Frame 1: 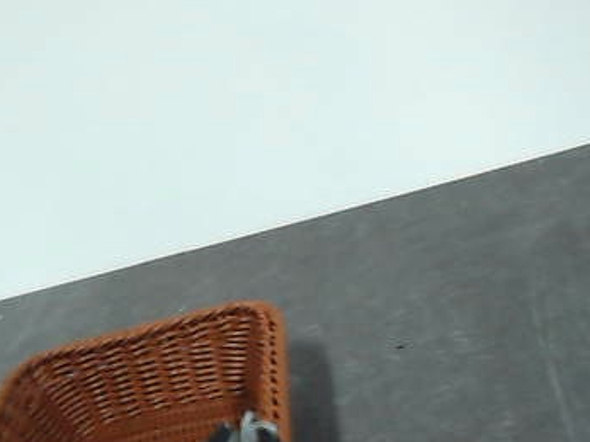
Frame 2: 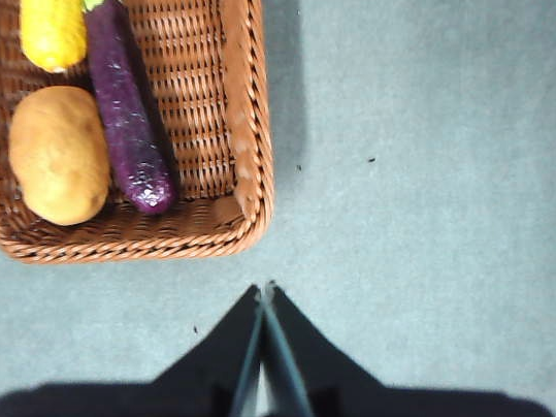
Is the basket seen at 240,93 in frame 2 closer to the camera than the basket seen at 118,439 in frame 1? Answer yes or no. yes
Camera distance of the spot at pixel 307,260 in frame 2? approximately 35.0 centimeters
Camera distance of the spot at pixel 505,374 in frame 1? approximately 47.6 centimeters
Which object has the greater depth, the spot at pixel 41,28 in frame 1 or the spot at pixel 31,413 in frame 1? the spot at pixel 41,28 in frame 1
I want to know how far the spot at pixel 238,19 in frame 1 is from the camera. approximately 70.6 centimeters
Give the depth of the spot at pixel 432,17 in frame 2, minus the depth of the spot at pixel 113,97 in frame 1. -39.8 centimeters
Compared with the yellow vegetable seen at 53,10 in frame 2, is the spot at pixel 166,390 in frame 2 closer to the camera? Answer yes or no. yes
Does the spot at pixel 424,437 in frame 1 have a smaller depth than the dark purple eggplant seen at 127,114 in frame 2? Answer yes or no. no
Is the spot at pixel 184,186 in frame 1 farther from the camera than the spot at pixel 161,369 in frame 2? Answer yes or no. yes
